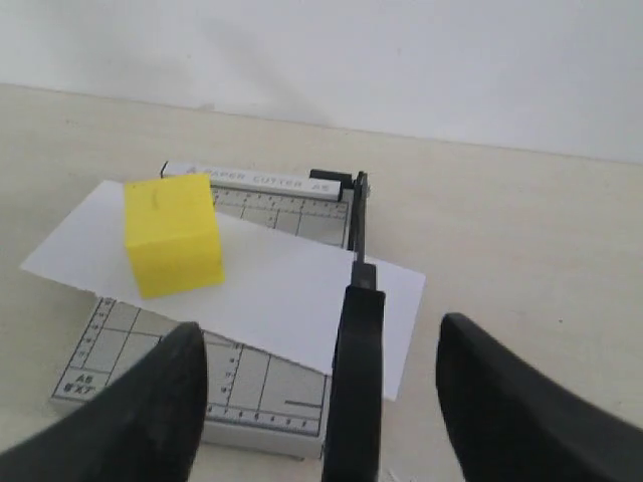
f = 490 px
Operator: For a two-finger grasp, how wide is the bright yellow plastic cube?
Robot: A grasp on the bright yellow plastic cube requires a jaw opening of about 6.0 centimetres.
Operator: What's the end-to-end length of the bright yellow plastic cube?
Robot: The overall length of the bright yellow plastic cube works out to 8.4 centimetres.
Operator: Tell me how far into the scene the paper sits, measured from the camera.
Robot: The distance from the camera to the paper is 37.0 centimetres.
